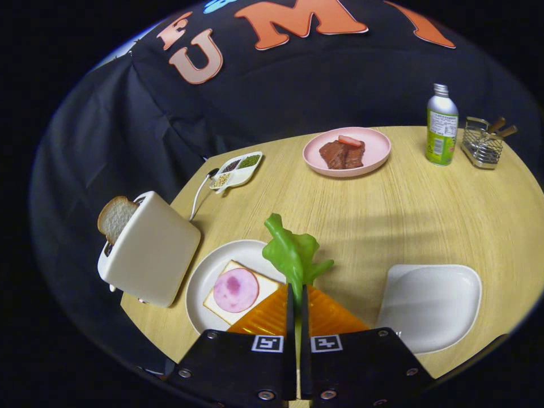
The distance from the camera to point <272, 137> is 752 mm.
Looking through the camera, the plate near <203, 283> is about 282 mm away.
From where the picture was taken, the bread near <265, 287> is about 230 mm away.
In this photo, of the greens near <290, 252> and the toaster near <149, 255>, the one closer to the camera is the greens.
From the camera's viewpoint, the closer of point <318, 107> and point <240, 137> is point <318, 107>.
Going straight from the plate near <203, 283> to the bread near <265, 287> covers 128 mm.
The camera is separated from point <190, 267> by 347 mm.
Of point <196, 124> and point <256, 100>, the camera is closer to point <256, 100>.
